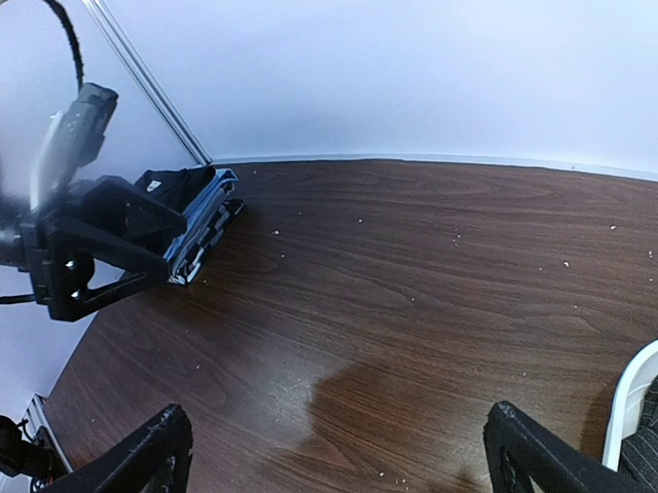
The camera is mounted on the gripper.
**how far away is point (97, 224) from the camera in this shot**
around 21.9 centimeters

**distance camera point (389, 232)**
around 45.8 centimeters

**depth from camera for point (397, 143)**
around 56.1 centimeters

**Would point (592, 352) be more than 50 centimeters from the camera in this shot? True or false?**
false

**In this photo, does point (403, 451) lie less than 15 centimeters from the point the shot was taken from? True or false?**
false

